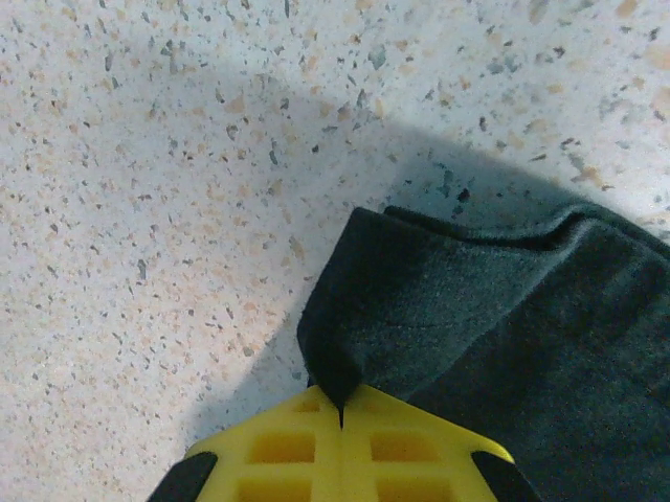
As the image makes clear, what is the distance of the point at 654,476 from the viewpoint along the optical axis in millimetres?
92

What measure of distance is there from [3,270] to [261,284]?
0.122 m

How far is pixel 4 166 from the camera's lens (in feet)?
0.452

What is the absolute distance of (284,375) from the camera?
128 mm

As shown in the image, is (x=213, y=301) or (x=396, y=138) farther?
(x=213, y=301)

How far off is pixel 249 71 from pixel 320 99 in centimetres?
1.8

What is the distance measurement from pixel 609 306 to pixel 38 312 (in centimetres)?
19.7

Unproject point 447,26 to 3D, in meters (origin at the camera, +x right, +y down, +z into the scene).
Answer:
(0.021, -0.043, 0.076)

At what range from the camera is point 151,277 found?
13.3cm

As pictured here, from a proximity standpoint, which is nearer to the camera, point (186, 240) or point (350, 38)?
point (350, 38)

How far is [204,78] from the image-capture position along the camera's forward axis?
98 mm

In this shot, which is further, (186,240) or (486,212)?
(186,240)

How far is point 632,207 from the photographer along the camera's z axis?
7.7 centimetres

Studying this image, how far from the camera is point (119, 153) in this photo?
11.7 cm

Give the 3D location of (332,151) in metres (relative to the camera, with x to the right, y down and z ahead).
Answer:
(-0.001, -0.024, 0.094)

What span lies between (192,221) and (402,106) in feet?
0.221

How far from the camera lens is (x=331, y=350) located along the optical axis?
0.283 ft

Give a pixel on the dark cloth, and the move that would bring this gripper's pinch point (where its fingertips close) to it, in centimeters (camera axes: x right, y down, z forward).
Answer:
(471, 314), offset (2.8, -2.2, -0.5)
